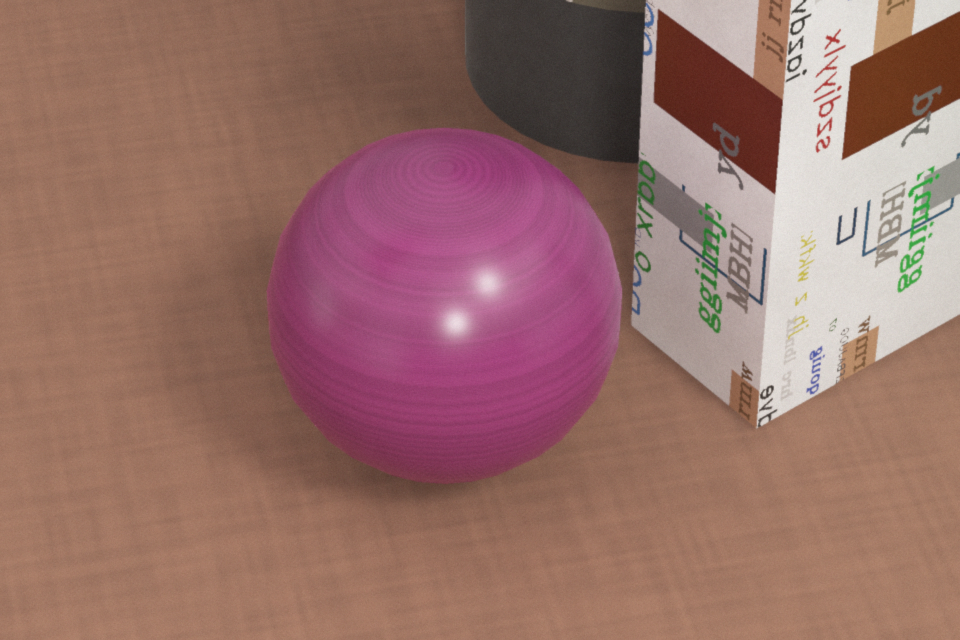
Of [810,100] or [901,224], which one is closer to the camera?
[810,100]

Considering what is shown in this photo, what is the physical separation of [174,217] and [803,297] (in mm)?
141

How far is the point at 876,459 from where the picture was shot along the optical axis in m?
0.65

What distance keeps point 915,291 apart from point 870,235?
1.04 inches

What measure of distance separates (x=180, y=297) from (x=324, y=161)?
52 millimetres

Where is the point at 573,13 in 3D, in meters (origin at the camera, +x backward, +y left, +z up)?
(-0.691, -0.019, 0.063)

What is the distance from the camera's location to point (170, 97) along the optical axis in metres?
0.73

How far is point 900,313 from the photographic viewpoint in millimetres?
662

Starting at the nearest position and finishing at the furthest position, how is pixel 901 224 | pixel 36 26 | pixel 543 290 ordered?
pixel 543 290, pixel 901 224, pixel 36 26

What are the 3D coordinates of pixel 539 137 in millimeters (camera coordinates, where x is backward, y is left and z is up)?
(-717, -13, 39)

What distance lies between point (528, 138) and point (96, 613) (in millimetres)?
162

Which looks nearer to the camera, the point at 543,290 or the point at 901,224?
the point at 543,290

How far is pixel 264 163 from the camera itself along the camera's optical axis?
2.339 feet

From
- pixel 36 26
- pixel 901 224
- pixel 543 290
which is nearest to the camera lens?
pixel 543 290

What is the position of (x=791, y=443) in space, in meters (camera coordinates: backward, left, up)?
(-0.649, -0.060, -0.024)

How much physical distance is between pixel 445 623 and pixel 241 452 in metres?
0.06

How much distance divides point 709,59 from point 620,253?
0.09 meters

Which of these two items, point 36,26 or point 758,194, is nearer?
point 758,194

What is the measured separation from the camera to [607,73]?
698 mm

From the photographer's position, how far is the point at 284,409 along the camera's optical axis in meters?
0.66

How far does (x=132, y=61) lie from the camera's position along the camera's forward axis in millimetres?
739

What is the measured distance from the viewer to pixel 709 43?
0.61 meters

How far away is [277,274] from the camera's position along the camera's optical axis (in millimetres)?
617
